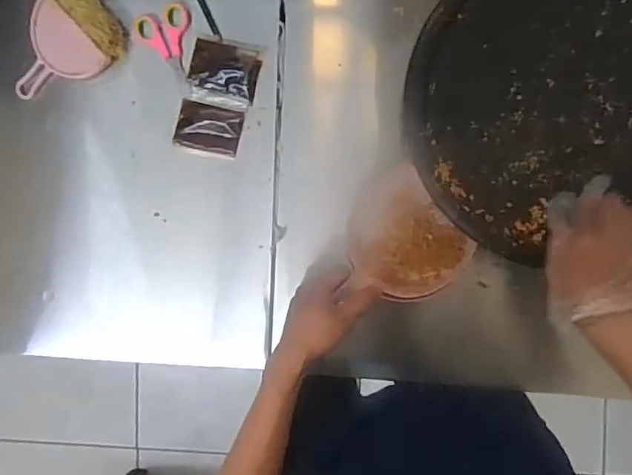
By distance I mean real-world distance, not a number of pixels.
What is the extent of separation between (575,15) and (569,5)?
0.013m

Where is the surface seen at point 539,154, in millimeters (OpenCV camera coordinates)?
(241, -89, 611)

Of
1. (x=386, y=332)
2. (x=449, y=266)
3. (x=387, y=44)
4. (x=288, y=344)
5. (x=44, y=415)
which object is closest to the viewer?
(x=288, y=344)

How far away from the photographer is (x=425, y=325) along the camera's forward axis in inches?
51.60

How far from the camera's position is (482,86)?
0.615 meters

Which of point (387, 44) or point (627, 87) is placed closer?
point (627, 87)

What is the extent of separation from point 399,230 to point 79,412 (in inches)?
55.35

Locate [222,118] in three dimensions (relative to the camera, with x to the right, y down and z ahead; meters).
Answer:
(-0.112, -0.143, 0.682)

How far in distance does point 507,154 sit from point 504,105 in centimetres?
5.3

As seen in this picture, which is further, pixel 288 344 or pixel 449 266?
pixel 449 266

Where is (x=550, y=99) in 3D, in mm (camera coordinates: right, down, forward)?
(252, -148, 612)

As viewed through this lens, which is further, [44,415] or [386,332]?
[44,415]

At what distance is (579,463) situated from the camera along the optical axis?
1.436 metres

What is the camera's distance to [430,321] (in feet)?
4.293

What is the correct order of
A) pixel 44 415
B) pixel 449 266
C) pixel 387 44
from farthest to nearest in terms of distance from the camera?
pixel 44 415 → pixel 387 44 → pixel 449 266

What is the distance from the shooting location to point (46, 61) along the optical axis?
705 mm

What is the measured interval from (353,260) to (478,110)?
213mm

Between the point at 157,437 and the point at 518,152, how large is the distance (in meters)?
1.370

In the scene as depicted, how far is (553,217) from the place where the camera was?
592mm

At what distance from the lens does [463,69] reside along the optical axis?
611mm

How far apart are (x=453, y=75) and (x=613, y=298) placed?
28.0 centimetres

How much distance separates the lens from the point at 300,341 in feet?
1.887

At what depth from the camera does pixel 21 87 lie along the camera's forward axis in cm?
72.5
